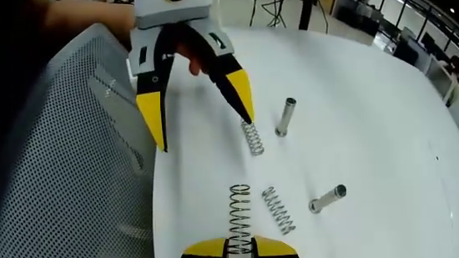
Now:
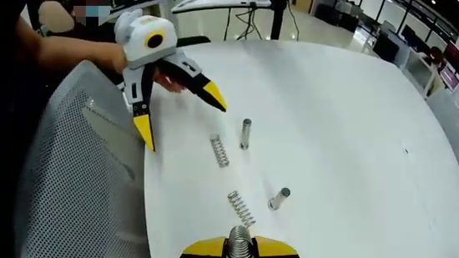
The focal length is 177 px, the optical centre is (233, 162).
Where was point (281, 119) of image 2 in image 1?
[321, 109]
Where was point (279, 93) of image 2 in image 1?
[316, 82]
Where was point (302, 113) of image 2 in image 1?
[341, 104]
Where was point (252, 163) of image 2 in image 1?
[290, 154]
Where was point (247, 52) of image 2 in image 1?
[277, 38]
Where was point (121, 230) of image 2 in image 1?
[124, 223]
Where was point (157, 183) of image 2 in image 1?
[171, 171]
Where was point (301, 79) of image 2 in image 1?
[336, 70]
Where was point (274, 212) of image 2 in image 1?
[315, 216]
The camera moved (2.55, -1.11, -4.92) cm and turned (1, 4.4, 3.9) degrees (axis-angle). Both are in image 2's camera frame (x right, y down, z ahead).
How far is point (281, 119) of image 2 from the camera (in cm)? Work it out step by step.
Match in image 1: (321, 109)
Lens distortion: too large to triangulate
Depth by eye ≈ 30.8 cm
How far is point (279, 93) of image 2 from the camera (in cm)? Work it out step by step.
Match in image 1: (316, 82)
Lens distortion: too large to triangulate
Depth by eye ≈ 34.4 cm
